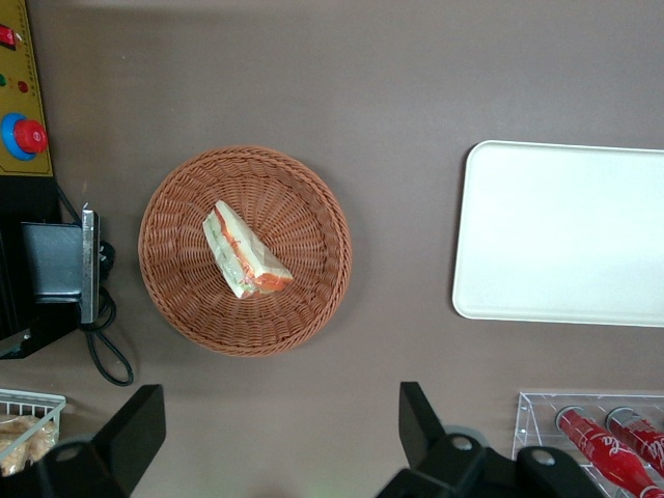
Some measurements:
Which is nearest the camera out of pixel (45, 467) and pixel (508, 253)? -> pixel (45, 467)
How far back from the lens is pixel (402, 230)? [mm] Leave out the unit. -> 603
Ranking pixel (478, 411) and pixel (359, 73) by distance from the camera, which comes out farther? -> pixel (478, 411)
